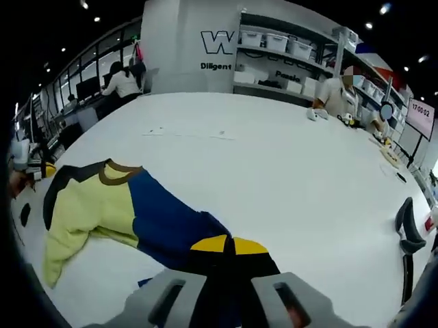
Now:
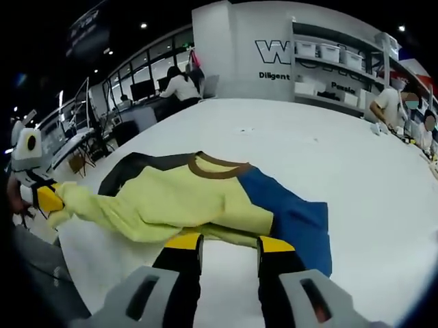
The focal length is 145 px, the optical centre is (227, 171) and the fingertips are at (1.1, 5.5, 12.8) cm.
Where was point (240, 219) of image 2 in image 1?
[112, 221]
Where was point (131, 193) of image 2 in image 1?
[59, 204]
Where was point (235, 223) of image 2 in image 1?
[111, 225]
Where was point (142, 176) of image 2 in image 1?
[67, 189]
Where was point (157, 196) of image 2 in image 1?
[73, 205]
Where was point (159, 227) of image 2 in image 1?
[75, 234]
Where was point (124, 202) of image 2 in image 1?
[55, 213]
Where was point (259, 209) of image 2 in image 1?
[131, 211]
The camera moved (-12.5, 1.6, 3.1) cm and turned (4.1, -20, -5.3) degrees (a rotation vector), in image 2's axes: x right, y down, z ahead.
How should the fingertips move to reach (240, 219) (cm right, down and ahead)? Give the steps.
Match in image 1: (112, 221)
Lens distortion: too large to triangulate
Estimated depth ≈ 15.9 cm
Right of the camera ≈ 1.5 cm
Down from the camera ≈ 5.5 cm
From the fingertips = (right, down, depth) - fingertips = (1.5, 5.5, 15.9) - (1.1, 5.5, 12.8) = (0.4, 0.0, 3.1) cm
Is that point where the fingertips would close? no
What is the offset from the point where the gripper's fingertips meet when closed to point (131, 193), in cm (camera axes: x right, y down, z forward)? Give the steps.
Match in image 1: (59, 204)
Lens distortion: too large to triangulate
Estimated depth ≈ 21.5 cm
Right of the camera ≈ -17.3 cm
Down from the camera ≈ 3.9 cm
From the fingertips = (right, down, depth) - fingertips = (-17.3, 3.9, 21.5) - (1.1, 5.5, 12.8) = (-18.4, -1.6, 8.7) cm
Is that point where the fingertips would close? no
